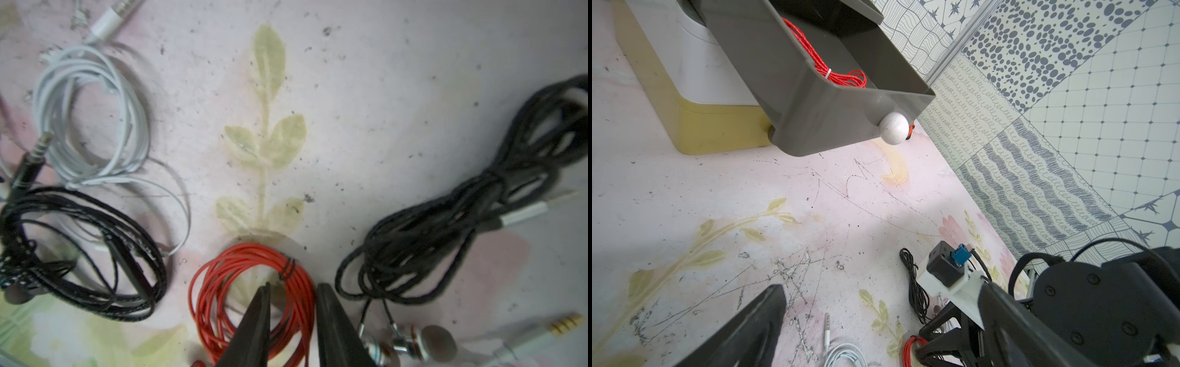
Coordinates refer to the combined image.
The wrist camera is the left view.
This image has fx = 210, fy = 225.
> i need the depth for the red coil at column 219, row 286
Approximately 103 mm.
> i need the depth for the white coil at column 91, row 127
Approximately 99 mm.
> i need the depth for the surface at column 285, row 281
Approximately 94 mm.
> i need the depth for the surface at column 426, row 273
Approximately 68 mm.
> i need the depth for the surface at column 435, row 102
Approximately 77 mm.
